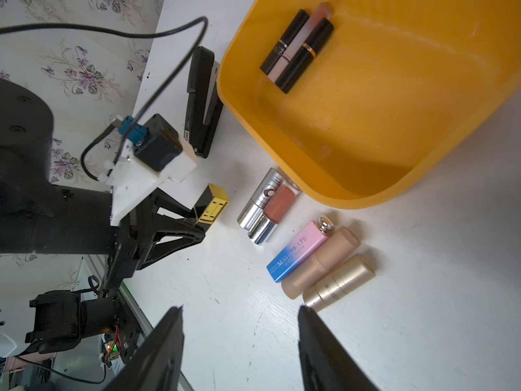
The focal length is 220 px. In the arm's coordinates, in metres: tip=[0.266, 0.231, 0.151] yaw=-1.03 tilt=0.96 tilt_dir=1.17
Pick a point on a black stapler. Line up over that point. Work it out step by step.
Black stapler: at (204, 105)
Spot straight below the gripper: (334, 288)
Gap right in the picture: about -0.166 m
Gap up in the picture: about 0.238 m
Picture right, in the arm's axes = (cos(yaw), sin(yaw)) = (cos(-1.03), sin(-1.03)) = (0.515, -0.857)
Picture up, in the arm's axes = (-sin(yaw), cos(yaw)) = (0.857, 0.515)
Move = gap right * picture right + gap up * picture up = -0.166 * (0.515, -0.857) + 0.238 * (0.857, 0.515) = (0.118, 0.265) m
Goal = tip + move = (0.266, 0.231) + (0.118, 0.265) = (0.384, 0.496) m
Length of the move = sqrt(0.118^2 + 0.265^2) = 0.290 m
Lined up before moving (within 0.02 m)? 0.290 >= 0.02, so no
